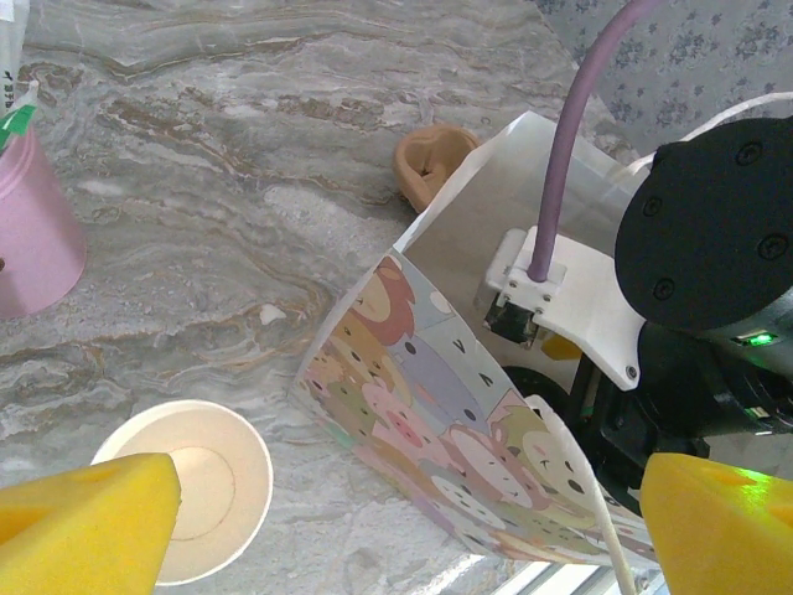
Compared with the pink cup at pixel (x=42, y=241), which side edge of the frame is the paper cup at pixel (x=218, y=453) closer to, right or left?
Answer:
right
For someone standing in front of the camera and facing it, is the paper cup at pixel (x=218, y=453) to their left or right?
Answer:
right
